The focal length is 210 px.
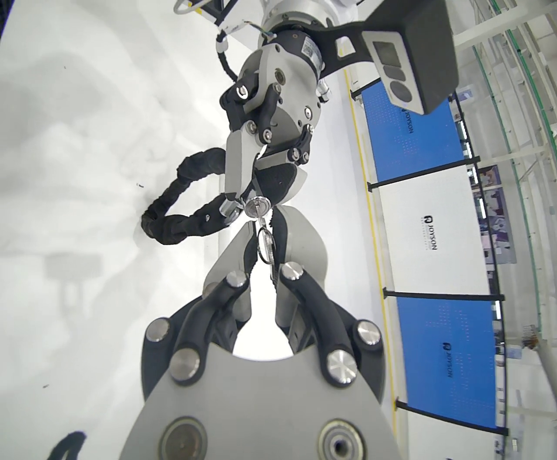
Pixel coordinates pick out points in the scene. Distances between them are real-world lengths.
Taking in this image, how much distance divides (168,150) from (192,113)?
0.376ft

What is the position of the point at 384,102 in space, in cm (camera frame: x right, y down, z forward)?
(151.3, -157.3, 262.7)

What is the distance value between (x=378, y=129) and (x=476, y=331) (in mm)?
2673

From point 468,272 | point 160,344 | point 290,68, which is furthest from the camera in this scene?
point 468,272

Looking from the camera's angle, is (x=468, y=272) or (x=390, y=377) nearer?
(x=468, y=272)

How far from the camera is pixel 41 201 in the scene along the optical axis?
0.275 meters

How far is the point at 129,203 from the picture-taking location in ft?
1.164

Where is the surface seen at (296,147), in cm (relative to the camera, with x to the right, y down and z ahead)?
(2.3, -6.4, 17.6)

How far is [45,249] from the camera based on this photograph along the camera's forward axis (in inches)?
10.77

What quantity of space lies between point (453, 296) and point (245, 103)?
316.1 centimetres

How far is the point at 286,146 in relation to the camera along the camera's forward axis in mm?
180

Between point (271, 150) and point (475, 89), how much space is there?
12.612 feet

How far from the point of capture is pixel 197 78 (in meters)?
0.482

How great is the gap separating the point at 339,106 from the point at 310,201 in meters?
1.477

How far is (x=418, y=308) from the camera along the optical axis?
2515 mm

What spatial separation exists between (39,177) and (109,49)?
0.887 ft

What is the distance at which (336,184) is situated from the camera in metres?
2.137

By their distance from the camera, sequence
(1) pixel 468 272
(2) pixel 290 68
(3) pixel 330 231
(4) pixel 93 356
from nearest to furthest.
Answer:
(2) pixel 290 68, (4) pixel 93 356, (3) pixel 330 231, (1) pixel 468 272

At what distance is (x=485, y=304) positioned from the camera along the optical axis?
201.6 centimetres

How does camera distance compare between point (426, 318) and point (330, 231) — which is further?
point (426, 318)

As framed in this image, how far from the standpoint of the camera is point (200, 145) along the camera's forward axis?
465mm

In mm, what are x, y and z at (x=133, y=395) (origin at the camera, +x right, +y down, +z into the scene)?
(-220, 284, 319)

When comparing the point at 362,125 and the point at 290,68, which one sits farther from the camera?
the point at 362,125
